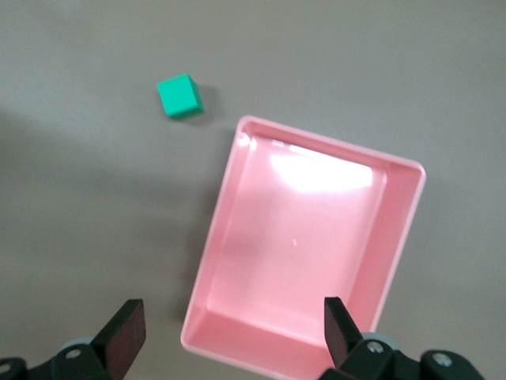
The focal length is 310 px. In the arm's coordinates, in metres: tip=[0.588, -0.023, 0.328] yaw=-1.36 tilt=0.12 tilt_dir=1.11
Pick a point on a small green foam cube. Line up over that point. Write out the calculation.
Small green foam cube: pixel (180, 96)
Spot straight below the gripper: (265, 219)
Offset right in the picture ≈ -0.118 m
Offset up in the picture ≈ 0.187 m
Picture right, in the arm's axes = (cos(yaw), sin(yaw)) = (cos(-1.36), sin(-1.36)) = (0.209, -0.978)
Picture up, in the arm's axes = (-sin(yaw), cos(yaw)) = (0.978, 0.209)
Move = offset right × picture right + offset up × picture up = -0.118 × (0.209, -0.978) + 0.187 × (0.978, 0.209) = (0.158, 0.154) m
Goal = tip + move = (0.588, -0.023) + (0.158, 0.154) = (0.746, 0.131) m
Length of the move = √(0.158² + 0.154²) = 0.221 m
Lined up before the move (within 0.02 m)? 0.221 ≥ 0.02, so no
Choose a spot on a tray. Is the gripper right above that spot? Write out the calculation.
Tray: pixel (399, 238)
Spot straight below the gripper: (265, 219)
Offset right in the picture ≈ 0.176 m
Offset up in the picture ≈ -0.014 m
Picture right, in the arm's axes = (cos(yaw), sin(yaw)) = (cos(-1.36), sin(-1.36)) = (0.209, -0.978)
Picture up, in the arm's axes = (-sin(yaw), cos(yaw)) = (0.978, 0.209)
Move = offset right × picture right + offset up × picture up = 0.176 × (0.209, -0.978) + (-0.014) × (0.978, 0.209) = (0.023, -0.175) m
Goal = tip + move = (0.588, -0.023) + (0.023, -0.175) = (0.611, -0.198) m
Length of the move = √(0.023² + (-0.175)²) = 0.177 m
Lined up (within 0.02 m)? 0.177 ≥ 0.02, so no
